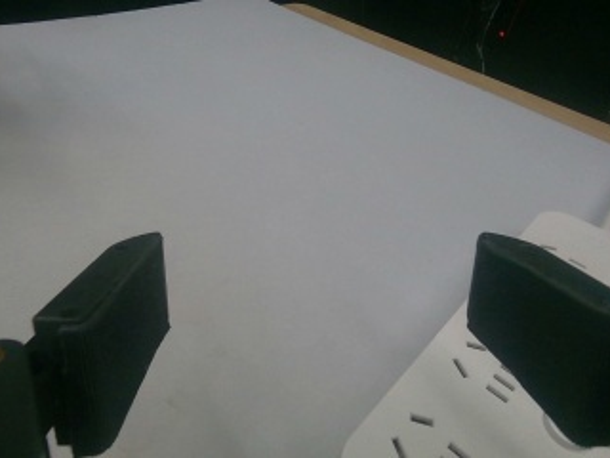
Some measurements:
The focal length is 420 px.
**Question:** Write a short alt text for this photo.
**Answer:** Open dark gripper jaws above a pale tabletop with a white power strip at the lower right.

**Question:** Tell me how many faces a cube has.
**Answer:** A cube has six faces.

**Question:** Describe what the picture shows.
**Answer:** A wrist-camera view shows two dark gripper fingers held apart over a whitish surface, with a white power strip partly in view at the lower right and a dark background beyond the surface's edge.

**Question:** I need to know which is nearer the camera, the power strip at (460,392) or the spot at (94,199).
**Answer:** The power strip at (460,392)

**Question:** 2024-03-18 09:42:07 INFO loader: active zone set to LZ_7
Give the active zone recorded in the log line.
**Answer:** LZ_7

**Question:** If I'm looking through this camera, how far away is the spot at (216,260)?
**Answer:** ~222 millimetres

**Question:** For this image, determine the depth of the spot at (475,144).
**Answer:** ~358 millimetres

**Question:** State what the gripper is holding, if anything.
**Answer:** Nothing; the jaws are open and empty.

